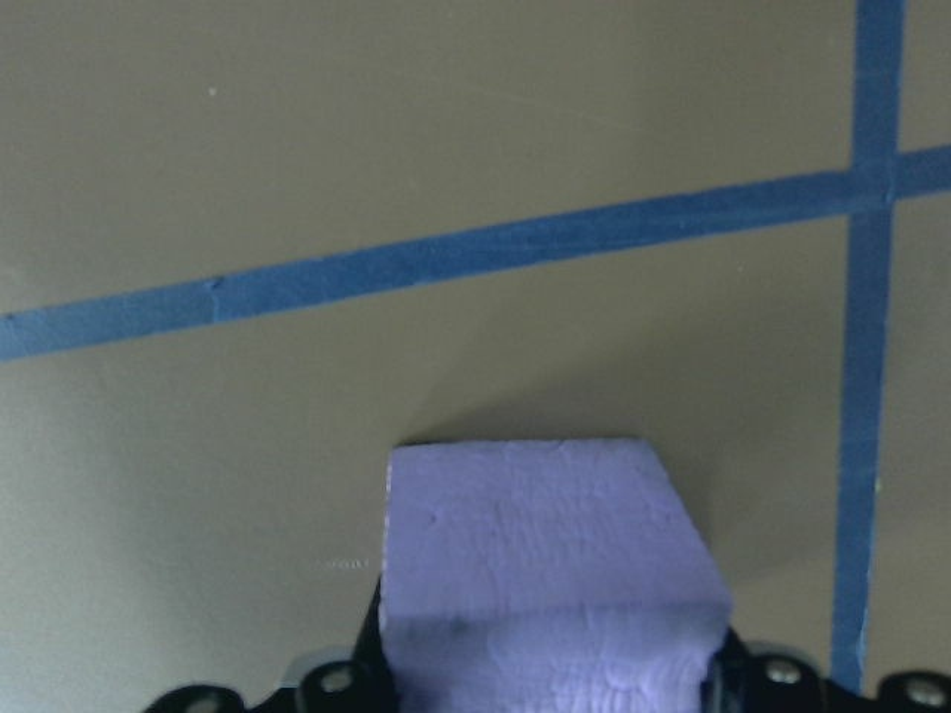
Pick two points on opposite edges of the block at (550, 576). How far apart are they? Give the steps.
Actual size ≈ 5.8 cm
Edges: (382, 576), (719, 576)
Size in pixels = 719 - 382 = 337 px
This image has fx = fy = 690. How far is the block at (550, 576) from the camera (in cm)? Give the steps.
Distance = focal length * actual size / size in pixels = 690 * 5.8 / 337 = 11.9 cm
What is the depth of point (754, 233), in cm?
14.8
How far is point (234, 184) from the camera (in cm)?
13.9
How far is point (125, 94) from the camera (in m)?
0.132
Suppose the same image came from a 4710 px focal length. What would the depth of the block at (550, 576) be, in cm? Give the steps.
Distance = focal length * actual size / size in pixels = 4710 * 5.8 / 337 = 81.1 cm
